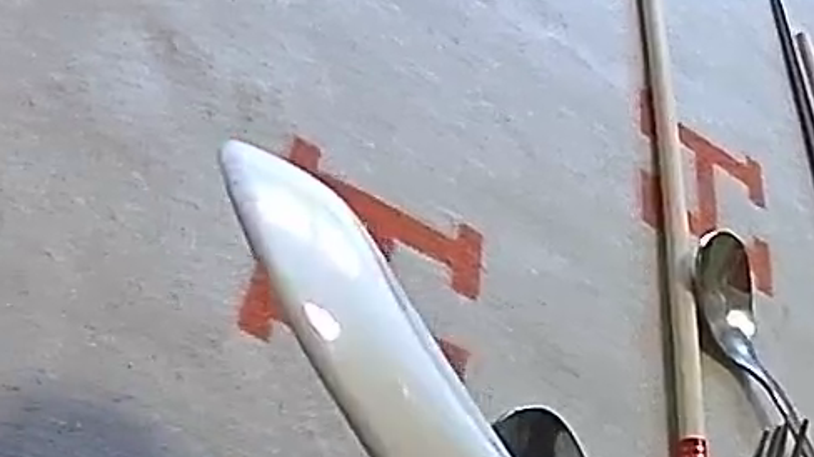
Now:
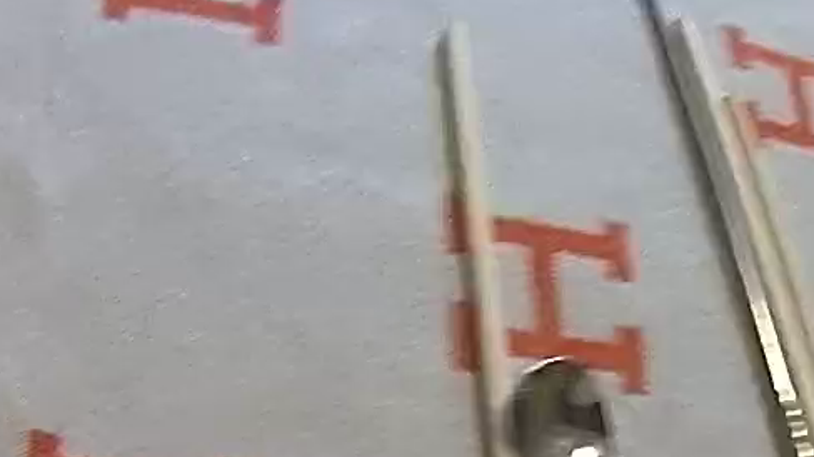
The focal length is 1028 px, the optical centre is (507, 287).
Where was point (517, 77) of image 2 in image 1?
[689, 26]
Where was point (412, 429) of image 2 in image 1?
[609, 253]
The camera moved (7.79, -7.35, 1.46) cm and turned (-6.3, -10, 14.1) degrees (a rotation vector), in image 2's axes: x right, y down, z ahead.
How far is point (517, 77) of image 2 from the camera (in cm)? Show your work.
Same point in image 1: (689, 26)
Lens distortion: too large to triangulate
Estimated depth ≈ 26.4 cm
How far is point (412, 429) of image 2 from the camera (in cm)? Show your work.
Same point in image 1: (609, 253)
Lens distortion: small
With the camera's turn undone = (609, 253) rotated by (6.3, 10, -14.1) degrees = (770, 89)
Disparity in x = 770 - 412 = 358 px
Pixels from centre = 770 - 507 = 263 px
Depth = (focal length * move right - pixels from centre * move ahead) / disparity = (1028 * 7.79 - 263 * 1.46) / 358 = (8008.12 - 383.98) / 358 = 7624.14 / 358 = 21.3 cm
